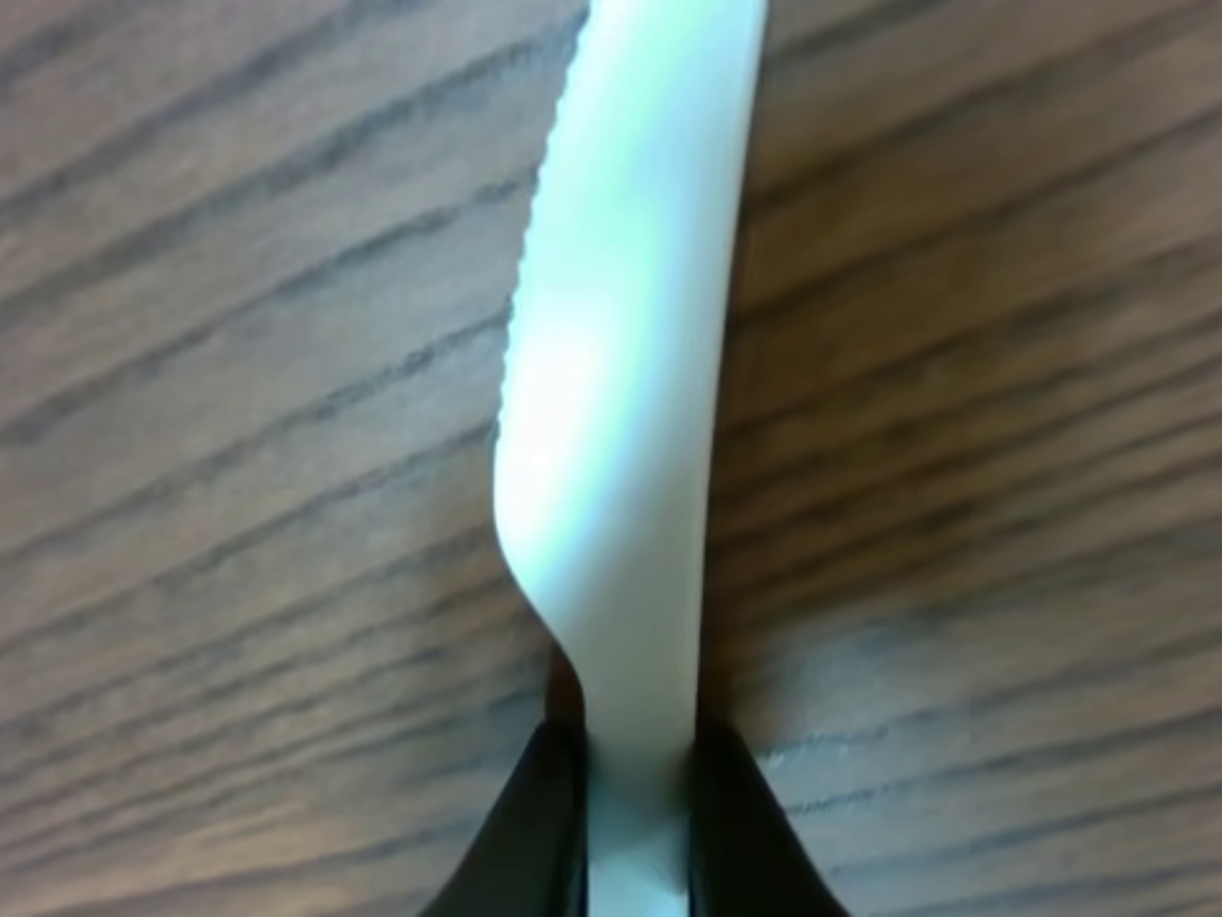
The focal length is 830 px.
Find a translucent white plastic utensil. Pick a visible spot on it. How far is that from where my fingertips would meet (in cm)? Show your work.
Where the fingertips would meet: pixel (634, 758), depth ≈ 9.5 cm
Translucent white plastic utensil: pixel (630, 238), depth ≈ 7.6 cm
Forward = object depth - fingertip depth = 7.6 - 9.5 = -1.9 cm
Right of the fingertips ≈ 0.0 cm
Down from the fingertips ≈ -5.5 cm
Distance = √(forward² + right² + down²) = √((-1.9)² + 0.0² + (-5.5)²) = 5.8 cm
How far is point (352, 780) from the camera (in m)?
0.099
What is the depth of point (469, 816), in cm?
9.9
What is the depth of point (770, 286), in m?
0.079
